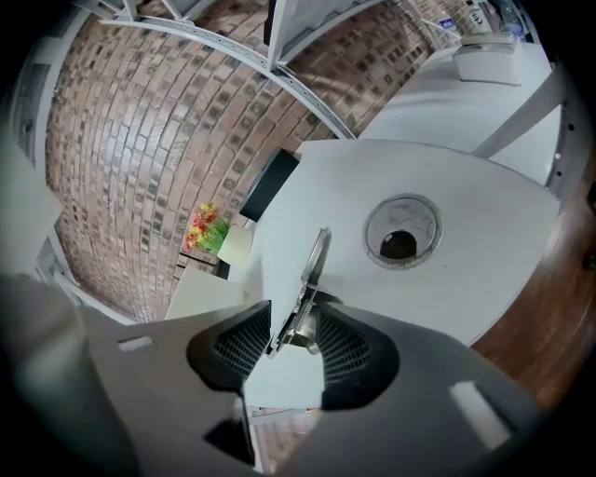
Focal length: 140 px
Is the separation between the point at (280, 264) and the camera under 460 millimeters? Reply YES or NO.
YES
how far away is the point at (200, 194) from the camera in this shot
[millimetres] Digits only.
498
For this image, is the point at (233, 144) less than 630 millimeters away from the camera? Reply YES or NO.
YES
What's the distance to the point at (202, 145) from the camera position in millimetres? Digits only.
401
Relative to the camera, is the point at (178, 196) nearer than the point at (219, 117)? Reply YES or NO.
NO
Estimate the camera's range to the point at (213, 233). [millimetres] Digits only.
337
Taking depth into account, what's the distance between the point at (200, 194) and the point at (219, 117) in millimetres? Digits only.
300
